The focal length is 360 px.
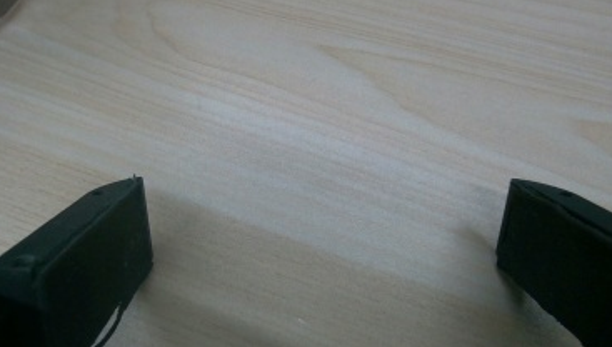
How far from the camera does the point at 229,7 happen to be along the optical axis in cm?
13.9

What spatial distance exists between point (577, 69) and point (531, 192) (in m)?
0.083

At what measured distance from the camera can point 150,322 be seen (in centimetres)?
8.9

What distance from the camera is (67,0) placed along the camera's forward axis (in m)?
0.139

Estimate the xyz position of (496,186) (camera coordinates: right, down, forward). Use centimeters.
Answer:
(5.6, 0.4, 10.9)

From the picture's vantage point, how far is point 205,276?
3.72 inches

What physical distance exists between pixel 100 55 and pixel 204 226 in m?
0.078

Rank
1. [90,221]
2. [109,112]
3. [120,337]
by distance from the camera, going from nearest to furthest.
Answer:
[90,221], [120,337], [109,112]

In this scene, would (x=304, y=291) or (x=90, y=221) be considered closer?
(x=90, y=221)

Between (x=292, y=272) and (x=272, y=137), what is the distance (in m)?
0.042

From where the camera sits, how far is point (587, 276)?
0.065 m

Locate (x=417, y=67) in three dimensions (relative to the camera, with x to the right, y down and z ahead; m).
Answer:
(0.039, -0.037, 0.128)

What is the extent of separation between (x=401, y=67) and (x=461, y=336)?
86 millimetres

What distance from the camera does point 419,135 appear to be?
116mm

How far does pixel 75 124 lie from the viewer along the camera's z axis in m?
0.114

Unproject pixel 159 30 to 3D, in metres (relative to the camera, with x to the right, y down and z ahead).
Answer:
(-0.055, -0.054, 0.133)

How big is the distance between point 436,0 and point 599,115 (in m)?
0.070

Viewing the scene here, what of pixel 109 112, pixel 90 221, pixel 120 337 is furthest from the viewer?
pixel 109 112

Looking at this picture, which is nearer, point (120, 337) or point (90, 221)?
point (90, 221)

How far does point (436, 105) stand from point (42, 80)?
0.135m

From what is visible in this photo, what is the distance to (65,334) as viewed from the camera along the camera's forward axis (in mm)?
55

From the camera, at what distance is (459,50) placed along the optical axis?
0.433 ft

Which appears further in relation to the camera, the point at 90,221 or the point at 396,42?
the point at 396,42
